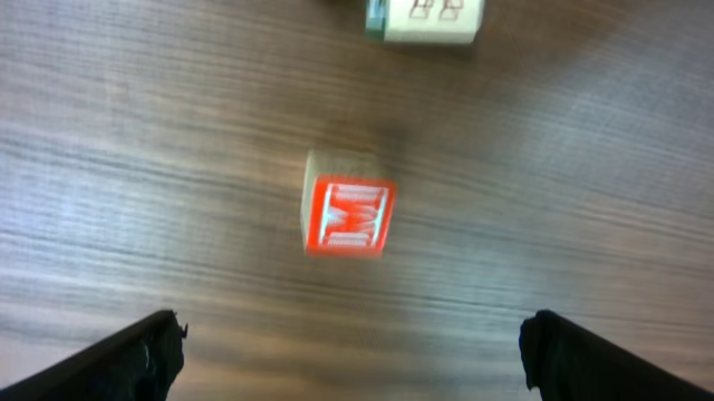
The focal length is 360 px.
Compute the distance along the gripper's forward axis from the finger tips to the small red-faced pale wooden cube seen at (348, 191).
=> Something like 1.7 inches.
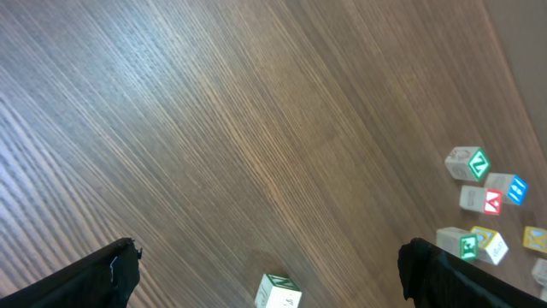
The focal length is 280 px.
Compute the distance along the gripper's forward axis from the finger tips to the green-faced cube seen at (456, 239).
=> Something like 6.7 inches.
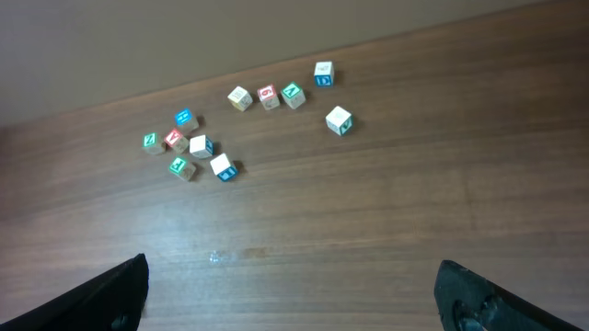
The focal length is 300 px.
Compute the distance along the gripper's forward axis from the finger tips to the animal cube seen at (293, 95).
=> Something like 17.6 inches.
